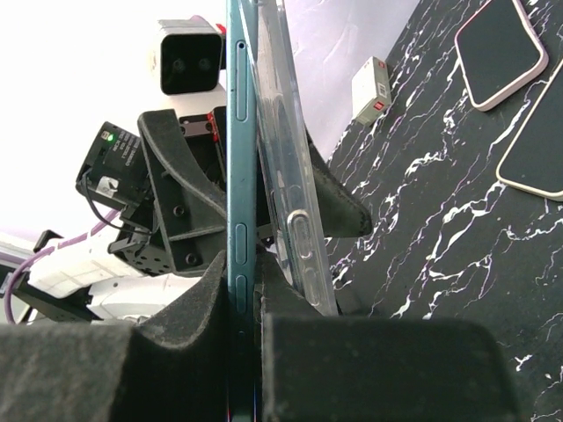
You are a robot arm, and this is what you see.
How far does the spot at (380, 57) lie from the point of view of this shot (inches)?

27.5 inches

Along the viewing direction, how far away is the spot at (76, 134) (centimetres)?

66.8 centimetres

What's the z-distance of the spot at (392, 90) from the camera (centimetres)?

61.2 centimetres

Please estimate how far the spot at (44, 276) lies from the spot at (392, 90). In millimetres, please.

563 millimetres

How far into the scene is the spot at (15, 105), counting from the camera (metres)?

0.631 metres

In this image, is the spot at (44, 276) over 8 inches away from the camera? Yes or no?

yes

